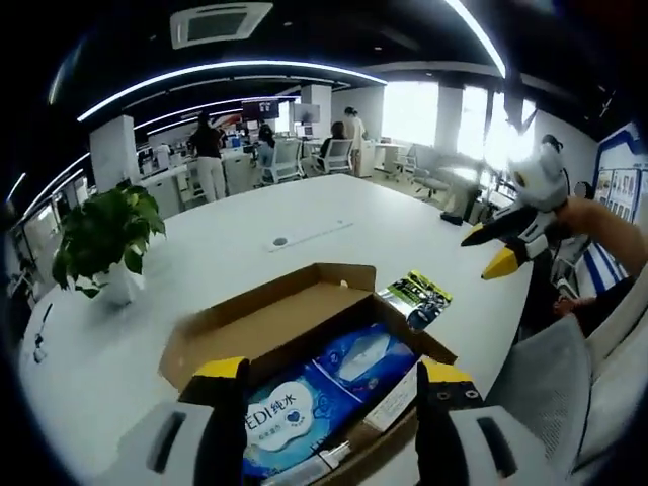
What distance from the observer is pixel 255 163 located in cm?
262.0

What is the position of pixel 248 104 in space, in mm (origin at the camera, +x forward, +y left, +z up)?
(2224, 1217, 2271)

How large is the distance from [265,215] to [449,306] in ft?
2.160

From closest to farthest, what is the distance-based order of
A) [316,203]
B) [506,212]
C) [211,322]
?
[506,212], [211,322], [316,203]

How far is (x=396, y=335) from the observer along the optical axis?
28.4 centimetres

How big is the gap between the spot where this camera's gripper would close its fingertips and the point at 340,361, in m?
0.151

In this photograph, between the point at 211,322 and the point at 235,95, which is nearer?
the point at 211,322

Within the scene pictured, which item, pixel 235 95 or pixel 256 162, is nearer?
pixel 256 162

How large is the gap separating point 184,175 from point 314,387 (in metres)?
3.107

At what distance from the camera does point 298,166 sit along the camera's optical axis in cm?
261.2

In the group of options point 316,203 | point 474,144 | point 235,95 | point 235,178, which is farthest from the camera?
point 235,95

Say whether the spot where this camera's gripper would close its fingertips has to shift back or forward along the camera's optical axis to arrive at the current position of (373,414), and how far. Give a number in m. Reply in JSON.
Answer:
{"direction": "forward", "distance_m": 0.061}

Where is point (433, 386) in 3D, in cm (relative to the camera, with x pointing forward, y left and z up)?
(7.9, -4.6, -5.6)

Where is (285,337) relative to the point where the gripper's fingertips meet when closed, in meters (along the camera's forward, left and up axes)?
(0.123, 0.058, -0.040)

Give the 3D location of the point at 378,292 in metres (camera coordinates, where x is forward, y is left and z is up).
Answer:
(0.431, -0.091, -0.057)

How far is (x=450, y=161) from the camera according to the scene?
3.317m

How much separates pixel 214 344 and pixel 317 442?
0.202 meters

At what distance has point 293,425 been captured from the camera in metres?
0.192

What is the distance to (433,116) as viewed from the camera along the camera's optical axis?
333.9 cm

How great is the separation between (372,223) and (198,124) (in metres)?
2.538

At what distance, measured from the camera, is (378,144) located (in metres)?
3.741

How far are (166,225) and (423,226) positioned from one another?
1.053 m

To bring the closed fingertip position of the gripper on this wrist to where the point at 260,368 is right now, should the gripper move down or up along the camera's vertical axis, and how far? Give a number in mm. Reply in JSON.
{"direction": "down", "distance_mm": 74}

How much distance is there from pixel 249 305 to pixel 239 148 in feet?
16.182

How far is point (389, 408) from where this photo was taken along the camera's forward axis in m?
0.190

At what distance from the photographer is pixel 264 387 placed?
0.235 meters
